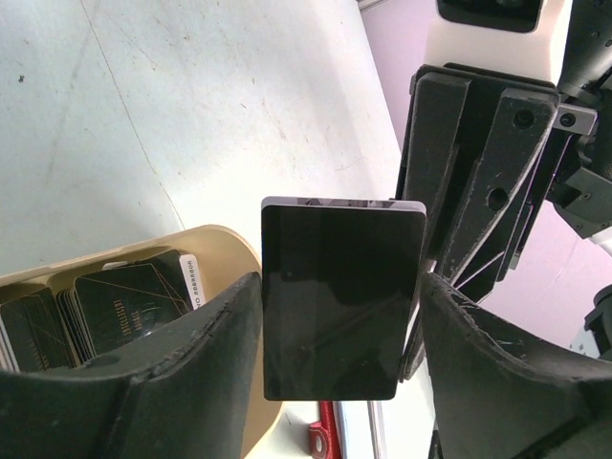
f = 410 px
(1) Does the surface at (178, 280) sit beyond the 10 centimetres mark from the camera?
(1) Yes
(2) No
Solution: (1)
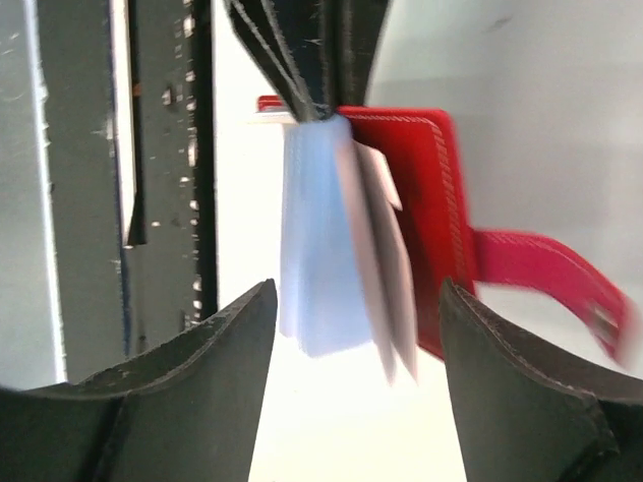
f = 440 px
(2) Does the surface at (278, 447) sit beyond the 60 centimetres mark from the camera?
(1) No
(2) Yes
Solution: (1)
